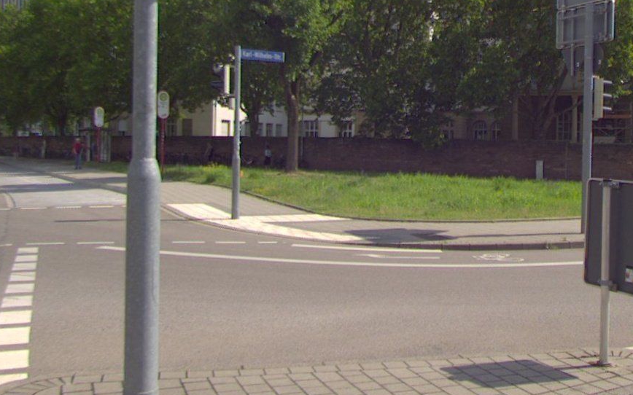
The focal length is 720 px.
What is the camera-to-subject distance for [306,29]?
28.3 m

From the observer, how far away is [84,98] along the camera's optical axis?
2172 inches

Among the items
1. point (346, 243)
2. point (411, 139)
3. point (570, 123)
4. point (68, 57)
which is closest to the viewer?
point (346, 243)

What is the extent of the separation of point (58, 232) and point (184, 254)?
10.2ft

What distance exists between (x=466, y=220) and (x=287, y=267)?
22.6 feet

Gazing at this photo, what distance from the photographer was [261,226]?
14.4 m

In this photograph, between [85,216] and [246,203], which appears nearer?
[85,216]

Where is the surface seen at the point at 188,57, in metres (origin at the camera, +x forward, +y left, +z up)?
(52.98, 9.00, 9.71)

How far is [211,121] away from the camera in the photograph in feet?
252

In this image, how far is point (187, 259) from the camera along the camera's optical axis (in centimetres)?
1032

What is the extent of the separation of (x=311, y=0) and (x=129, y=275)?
71.1 feet

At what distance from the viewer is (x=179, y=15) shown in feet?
164

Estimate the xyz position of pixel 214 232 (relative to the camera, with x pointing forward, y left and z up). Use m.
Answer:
(13.40, 1.79, -0.59)

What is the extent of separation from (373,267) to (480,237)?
3.98 m

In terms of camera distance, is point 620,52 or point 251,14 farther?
point 620,52

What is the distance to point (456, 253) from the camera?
11.9 metres

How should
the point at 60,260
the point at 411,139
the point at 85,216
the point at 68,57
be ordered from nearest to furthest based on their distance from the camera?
1. the point at 60,260
2. the point at 85,216
3. the point at 411,139
4. the point at 68,57

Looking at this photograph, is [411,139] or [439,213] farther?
[411,139]

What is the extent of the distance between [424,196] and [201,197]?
596 centimetres

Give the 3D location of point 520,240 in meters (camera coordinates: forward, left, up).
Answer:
(13.00, -3.74, -0.78)

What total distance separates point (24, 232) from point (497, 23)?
32200 millimetres

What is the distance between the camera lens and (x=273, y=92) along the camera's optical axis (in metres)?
46.8

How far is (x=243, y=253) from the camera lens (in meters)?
11.1
